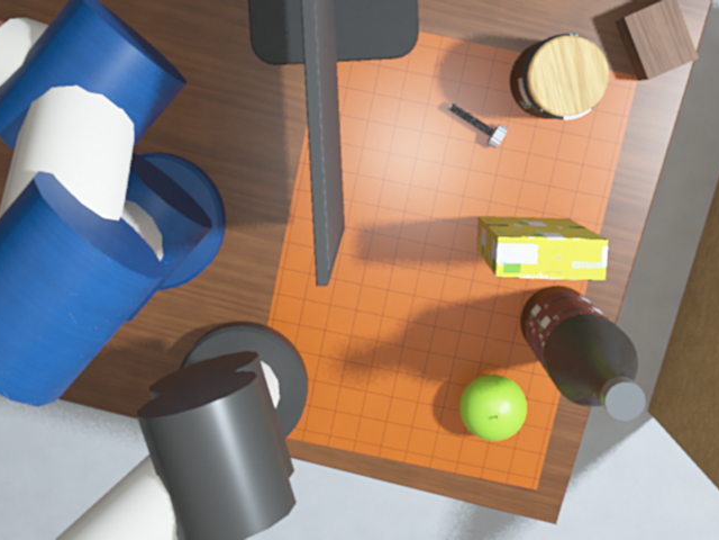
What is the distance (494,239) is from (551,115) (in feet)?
0.437

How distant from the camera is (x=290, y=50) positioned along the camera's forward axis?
102.4 cm

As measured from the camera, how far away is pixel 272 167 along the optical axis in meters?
1.053

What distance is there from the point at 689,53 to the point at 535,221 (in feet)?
0.707

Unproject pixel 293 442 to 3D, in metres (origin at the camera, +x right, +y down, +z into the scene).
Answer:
(-0.071, 0.186, 1.098)

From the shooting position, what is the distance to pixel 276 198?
1058 millimetres

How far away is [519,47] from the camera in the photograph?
1.031m

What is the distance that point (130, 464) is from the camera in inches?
72.78

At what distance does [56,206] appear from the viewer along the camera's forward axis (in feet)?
2.072

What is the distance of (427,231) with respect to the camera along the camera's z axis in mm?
1060

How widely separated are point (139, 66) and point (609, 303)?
0.564 meters

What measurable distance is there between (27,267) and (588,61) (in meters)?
0.535

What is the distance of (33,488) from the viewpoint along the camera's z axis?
1.859 meters

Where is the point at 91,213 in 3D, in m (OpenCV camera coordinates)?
(-0.179, -0.038, 0.675)

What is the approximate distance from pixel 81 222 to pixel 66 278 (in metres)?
0.040

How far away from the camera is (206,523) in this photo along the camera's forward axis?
802mm

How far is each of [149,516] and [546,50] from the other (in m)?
0.528

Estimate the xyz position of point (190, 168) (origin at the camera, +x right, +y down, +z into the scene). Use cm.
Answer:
(-17.0, -10.2, 102.2)
